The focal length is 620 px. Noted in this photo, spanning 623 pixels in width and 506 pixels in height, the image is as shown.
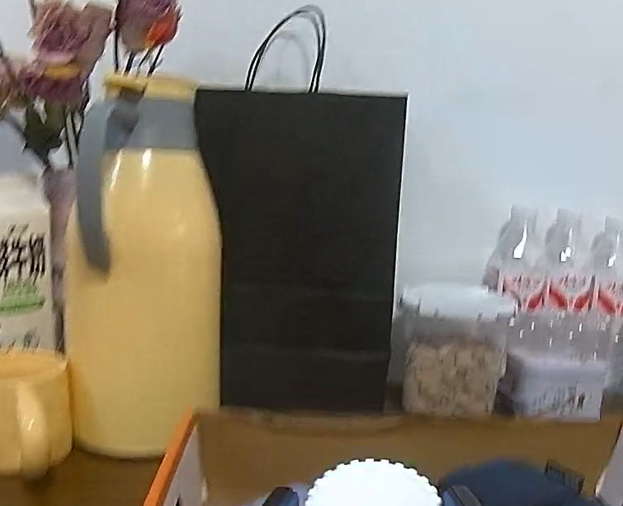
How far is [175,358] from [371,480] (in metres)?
0.38

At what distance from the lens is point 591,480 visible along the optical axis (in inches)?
16.52

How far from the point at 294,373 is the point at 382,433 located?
22.2 cm

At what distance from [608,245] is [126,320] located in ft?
1.87

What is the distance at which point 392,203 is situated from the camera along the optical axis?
60.7 cm

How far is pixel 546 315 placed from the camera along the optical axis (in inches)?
26.91

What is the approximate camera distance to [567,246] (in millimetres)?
711

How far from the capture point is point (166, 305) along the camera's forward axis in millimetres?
483

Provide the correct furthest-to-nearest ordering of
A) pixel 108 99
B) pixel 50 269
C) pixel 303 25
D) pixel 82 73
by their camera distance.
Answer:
pixel 303 25 > pixel 50 269 > pixel 82 73 > pixel 108 99

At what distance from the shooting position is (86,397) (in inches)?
18.92

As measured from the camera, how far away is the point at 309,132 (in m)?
0.61

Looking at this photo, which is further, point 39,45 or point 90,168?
point 39,45

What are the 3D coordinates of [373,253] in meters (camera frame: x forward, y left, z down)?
(0.612, -0.061, 0.000)

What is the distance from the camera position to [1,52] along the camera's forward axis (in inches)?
25.84

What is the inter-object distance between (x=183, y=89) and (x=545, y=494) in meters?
0.41

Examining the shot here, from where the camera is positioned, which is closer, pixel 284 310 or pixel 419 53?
pixel 284 310

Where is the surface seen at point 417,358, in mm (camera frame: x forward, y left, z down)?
(610, -107, 106)

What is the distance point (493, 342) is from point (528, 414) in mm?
90

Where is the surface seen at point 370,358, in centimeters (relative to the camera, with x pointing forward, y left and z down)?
(62.0, -5.9, 10.7)

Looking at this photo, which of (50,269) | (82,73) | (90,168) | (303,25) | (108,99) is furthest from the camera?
(303,25)

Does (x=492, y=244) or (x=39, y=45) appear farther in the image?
(x=492, y=244)

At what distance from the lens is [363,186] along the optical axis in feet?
1.99

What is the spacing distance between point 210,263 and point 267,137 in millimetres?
163
